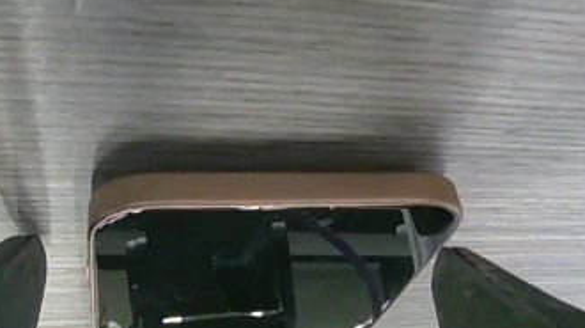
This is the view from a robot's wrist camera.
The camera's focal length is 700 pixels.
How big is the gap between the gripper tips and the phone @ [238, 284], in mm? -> roughly 11 mm
